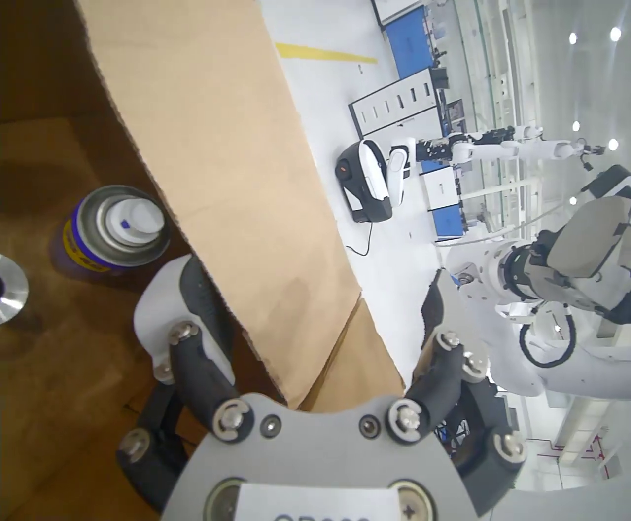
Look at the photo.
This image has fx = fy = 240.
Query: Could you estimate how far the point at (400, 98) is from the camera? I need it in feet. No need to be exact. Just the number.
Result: 8
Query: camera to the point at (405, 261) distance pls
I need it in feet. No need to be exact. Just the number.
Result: 13
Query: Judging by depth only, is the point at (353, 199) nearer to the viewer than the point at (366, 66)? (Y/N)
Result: Y
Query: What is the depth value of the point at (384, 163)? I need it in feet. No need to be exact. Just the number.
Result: 7
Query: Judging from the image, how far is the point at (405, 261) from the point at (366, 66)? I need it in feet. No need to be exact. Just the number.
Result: 10
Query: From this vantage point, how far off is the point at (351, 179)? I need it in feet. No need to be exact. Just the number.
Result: 6
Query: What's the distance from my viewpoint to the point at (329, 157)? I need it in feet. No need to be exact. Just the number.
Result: 7
